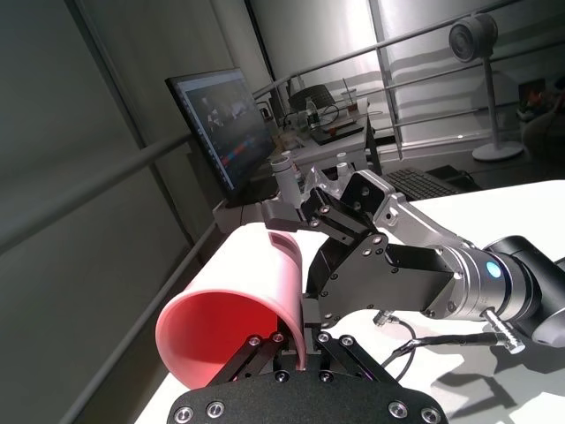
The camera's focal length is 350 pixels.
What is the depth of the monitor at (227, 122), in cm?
116.5
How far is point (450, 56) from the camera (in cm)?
277.0
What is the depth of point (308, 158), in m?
1.48
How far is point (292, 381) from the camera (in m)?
0.11
